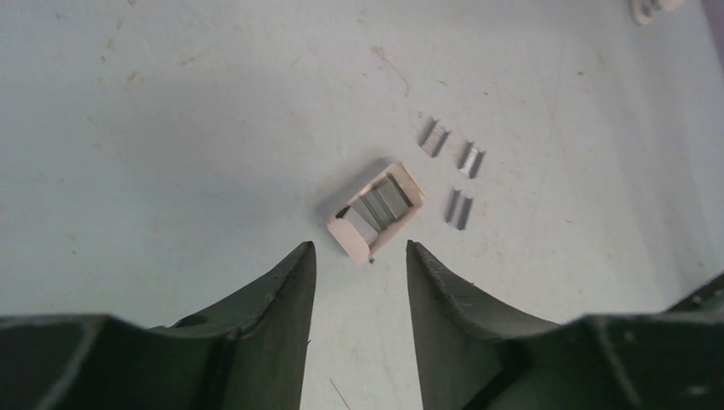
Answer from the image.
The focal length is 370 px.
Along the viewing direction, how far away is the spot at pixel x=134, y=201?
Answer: 17.3 centimeters
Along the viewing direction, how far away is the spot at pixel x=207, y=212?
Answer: 18.6 centimeters
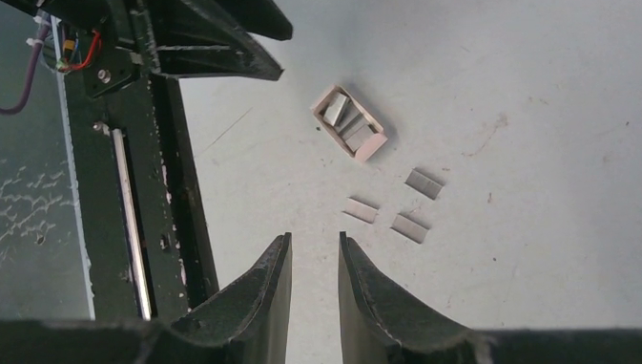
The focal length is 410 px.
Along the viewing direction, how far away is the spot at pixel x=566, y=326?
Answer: 27.1 centimeters
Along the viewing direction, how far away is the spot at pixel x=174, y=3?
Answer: 24.2 centimeters
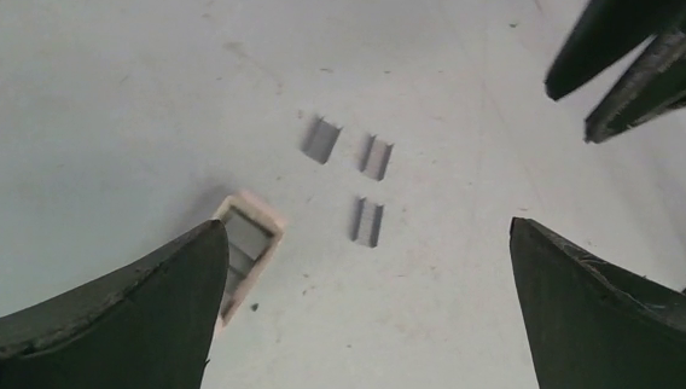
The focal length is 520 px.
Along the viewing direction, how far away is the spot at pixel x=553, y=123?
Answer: 39.5 centimeters
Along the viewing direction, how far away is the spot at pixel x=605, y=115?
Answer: 16.3 centimeters
